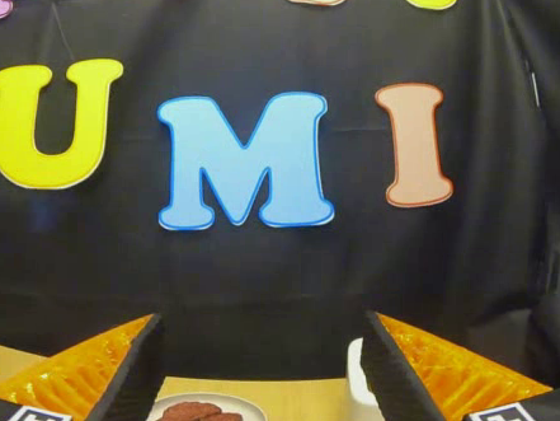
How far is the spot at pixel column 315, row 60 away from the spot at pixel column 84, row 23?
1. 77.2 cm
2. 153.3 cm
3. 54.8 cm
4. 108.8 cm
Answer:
3.
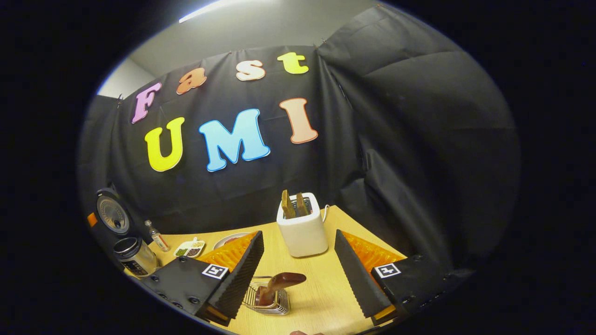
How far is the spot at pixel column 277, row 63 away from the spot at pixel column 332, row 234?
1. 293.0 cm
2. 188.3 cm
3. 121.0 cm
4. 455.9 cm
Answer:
3.
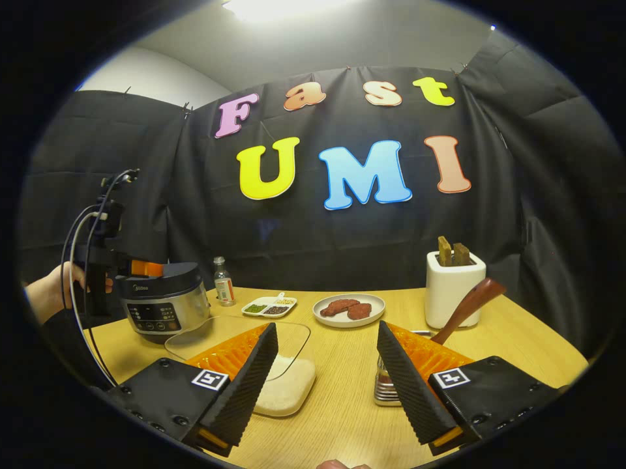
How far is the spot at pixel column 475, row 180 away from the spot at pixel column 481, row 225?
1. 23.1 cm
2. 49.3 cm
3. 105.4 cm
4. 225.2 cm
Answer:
1.
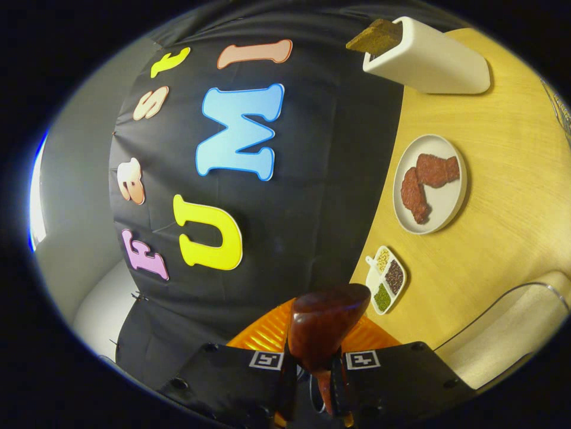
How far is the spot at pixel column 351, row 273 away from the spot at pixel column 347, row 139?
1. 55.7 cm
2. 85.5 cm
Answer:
1.
